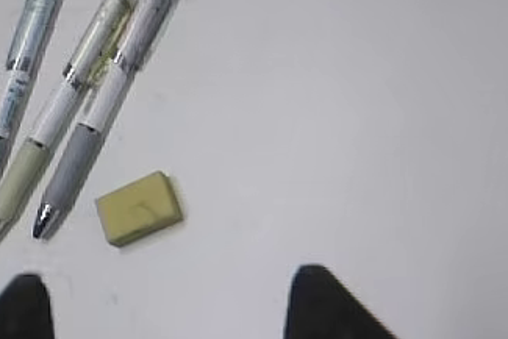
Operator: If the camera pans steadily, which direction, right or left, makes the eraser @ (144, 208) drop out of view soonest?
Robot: Right
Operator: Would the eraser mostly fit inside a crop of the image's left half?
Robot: Yes
